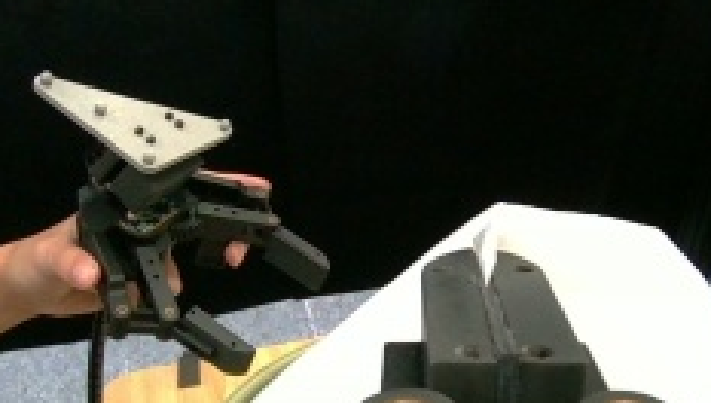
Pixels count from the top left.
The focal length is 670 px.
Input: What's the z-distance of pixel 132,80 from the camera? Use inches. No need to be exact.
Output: 47
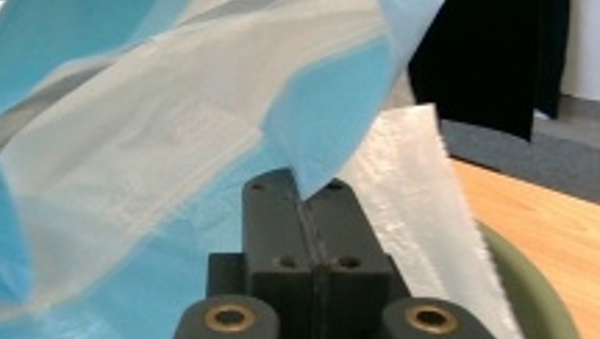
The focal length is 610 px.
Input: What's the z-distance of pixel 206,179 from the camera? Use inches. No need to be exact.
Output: 5
